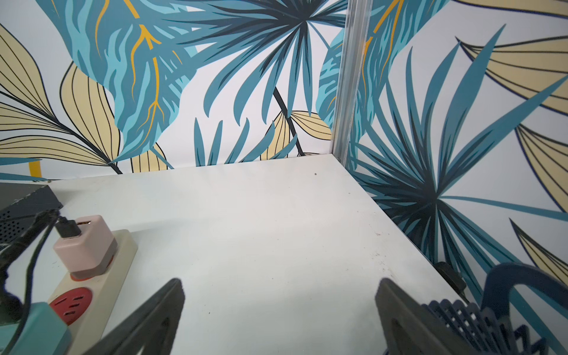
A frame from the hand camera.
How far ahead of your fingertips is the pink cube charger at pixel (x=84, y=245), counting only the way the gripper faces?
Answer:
around 78 millimeters
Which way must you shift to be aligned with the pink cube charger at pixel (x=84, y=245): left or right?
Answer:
left
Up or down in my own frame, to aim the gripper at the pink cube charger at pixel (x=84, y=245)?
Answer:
down
